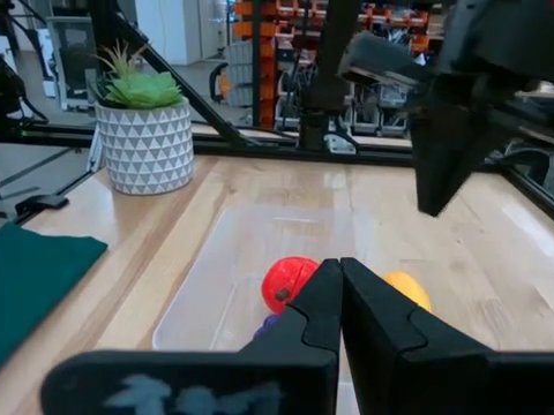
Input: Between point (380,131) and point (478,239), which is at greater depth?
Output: Point (380,131).
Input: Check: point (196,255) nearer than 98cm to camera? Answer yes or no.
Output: Yes.
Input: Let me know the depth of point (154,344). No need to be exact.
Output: 33cm.
